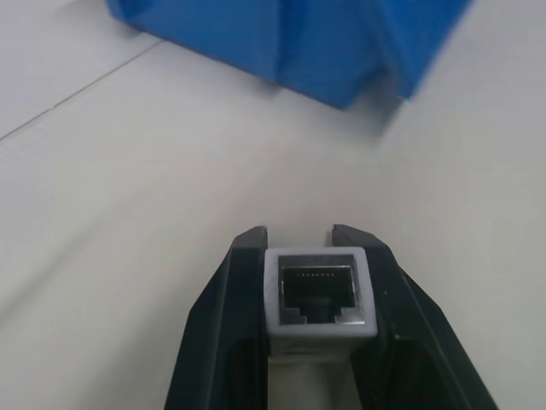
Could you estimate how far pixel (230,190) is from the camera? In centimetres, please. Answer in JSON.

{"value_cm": 11.3}

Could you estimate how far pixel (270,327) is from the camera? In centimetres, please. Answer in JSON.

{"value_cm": 6.3}

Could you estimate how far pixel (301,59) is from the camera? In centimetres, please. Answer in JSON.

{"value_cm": 12.1}

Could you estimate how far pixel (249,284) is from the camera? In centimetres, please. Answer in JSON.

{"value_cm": 6.7}

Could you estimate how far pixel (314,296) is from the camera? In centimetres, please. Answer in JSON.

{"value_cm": 6.8}

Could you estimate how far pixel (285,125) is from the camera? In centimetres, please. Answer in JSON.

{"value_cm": 13.3}

